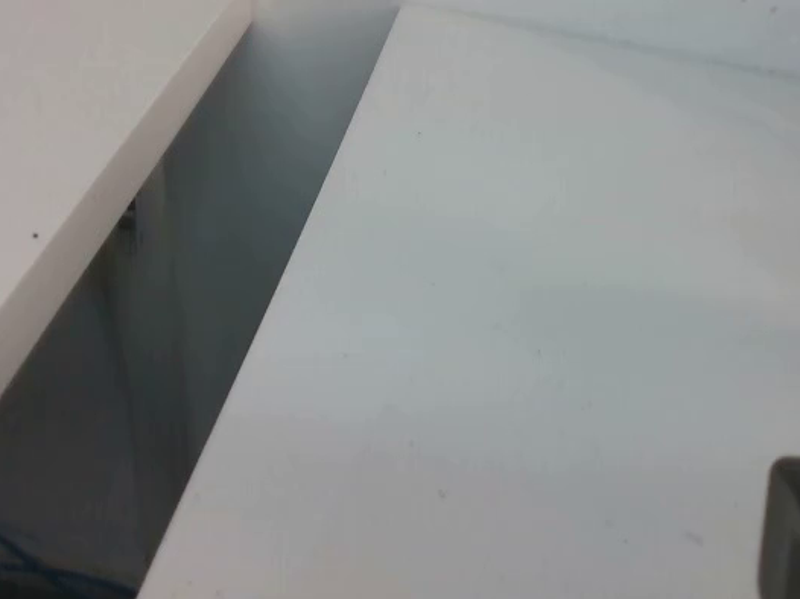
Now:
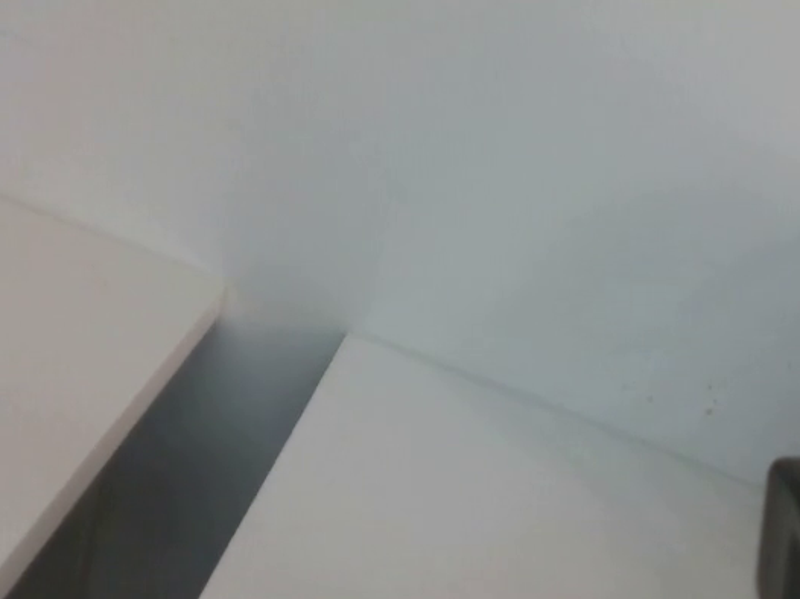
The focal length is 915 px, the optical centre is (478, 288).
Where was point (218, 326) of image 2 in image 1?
[252, 33]
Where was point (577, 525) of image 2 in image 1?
[716, 150]
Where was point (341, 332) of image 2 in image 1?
[394, 5]
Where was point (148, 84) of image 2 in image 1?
out of view
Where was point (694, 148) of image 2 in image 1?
out of view
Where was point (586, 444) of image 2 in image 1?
[705, 80]
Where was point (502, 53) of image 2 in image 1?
out of view
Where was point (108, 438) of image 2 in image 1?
[153, 124]
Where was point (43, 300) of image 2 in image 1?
[44, 7]
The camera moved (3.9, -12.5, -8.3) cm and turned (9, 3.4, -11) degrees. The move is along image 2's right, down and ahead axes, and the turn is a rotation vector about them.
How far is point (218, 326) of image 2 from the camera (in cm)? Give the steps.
In image 1: (252, 33)
Lens distortion: small
With the camera's turn undone = (252, 33) rotated by (-9, -3.4, 11) degrees = (241, 137)
Shift in y = 137 - 326 = -189 px
Pixels from centre = 137 - 288 = -151 px
Depth = (focal length * move down - pixels from centre * move ahead) / shift = (915 * (-12.5) - (-151) * (-8.3)) / (-189) = (-11437.5 - 1253.3) / (-189) = -12690.8 / (-189) = 67.1 cm
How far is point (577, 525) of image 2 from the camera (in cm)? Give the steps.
In image 1: (716, 150)
Lens distortion: small
With the camera's turn undone = (716, 150) rotated by (-9, -3.4, 11) degrees = (665, 336)
Shift in y = 336 - 525 = -189 px
Pixels from centre = 336 - 288 = 48 px
Depth = (focal length * move down - pixels from centre * move ahead) / shift = (915 * (-12.5) - 48 * (-8.3)) / (-189) = (-11437.5 - (-398.4)) / (-189) = -11039.1 / (-189) = 58.4 cm
